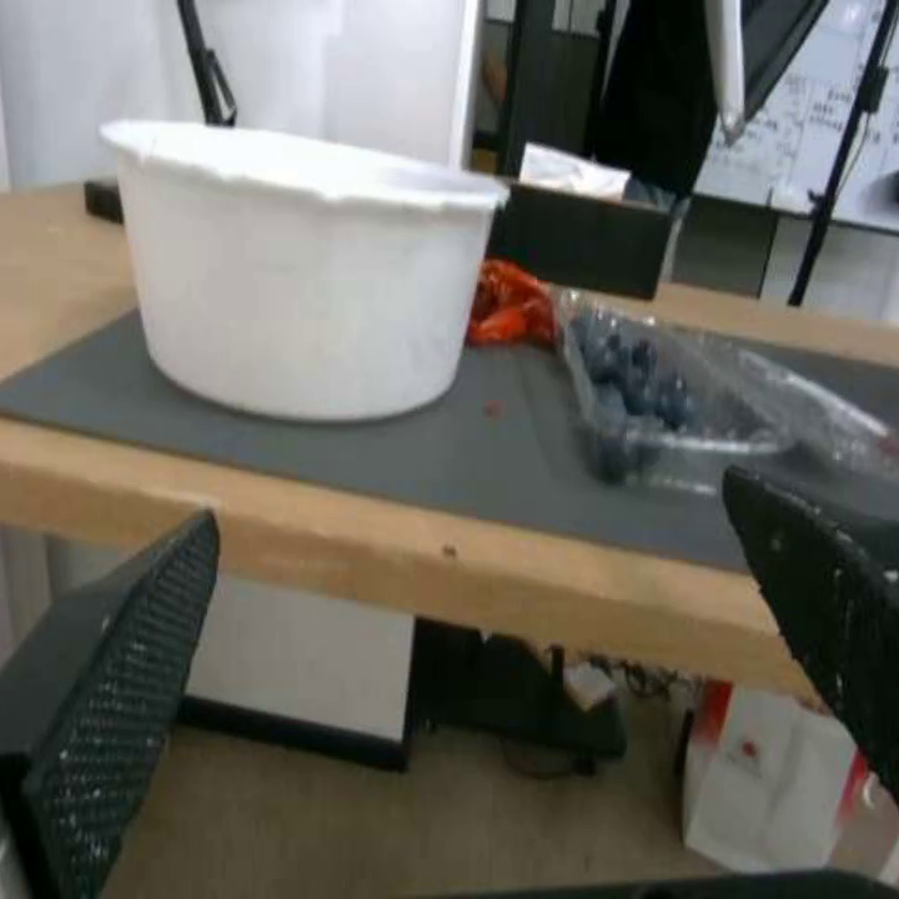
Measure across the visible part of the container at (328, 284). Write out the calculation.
True size: about 17.8 cm
Edges: (130, 247), (468, 311)
Size in the image = sqrt((468 - 130)^2 + (311 - 247)^2) = 344 px
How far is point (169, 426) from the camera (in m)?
0.287
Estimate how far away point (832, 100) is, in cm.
206.7
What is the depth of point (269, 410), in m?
0.302
